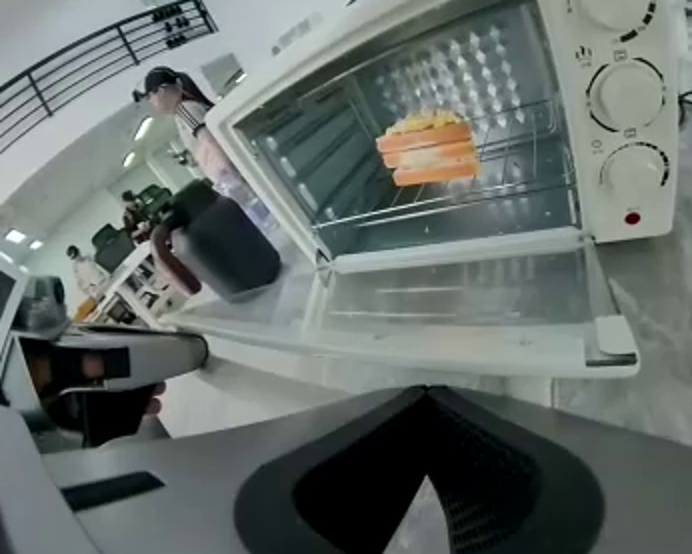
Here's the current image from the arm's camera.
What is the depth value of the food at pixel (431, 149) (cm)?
26.8 centimeters from the camera.
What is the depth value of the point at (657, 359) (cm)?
13.6 centimeters from the camera.
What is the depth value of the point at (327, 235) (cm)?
41.4 centimeters from the camera.
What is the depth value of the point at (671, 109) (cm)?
9.7 centimeters from the camera.
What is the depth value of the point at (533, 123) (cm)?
34.4 centimeters from the camera.
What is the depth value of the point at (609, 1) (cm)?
7.6 centimeters from the camera.
